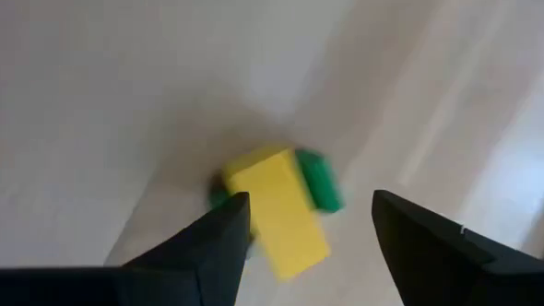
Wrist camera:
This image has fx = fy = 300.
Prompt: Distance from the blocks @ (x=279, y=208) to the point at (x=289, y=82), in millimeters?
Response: 69 millimeters.

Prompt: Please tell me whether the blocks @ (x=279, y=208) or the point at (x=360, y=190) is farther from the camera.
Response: The point at (x=360, y=190).

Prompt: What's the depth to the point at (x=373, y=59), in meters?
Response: 0.173 meters.

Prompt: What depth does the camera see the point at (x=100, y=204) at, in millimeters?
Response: 148 millimeters.

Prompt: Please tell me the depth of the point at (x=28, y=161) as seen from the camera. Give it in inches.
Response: 5.4 inches.

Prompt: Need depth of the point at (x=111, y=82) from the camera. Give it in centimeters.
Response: 14.2 centimeters.

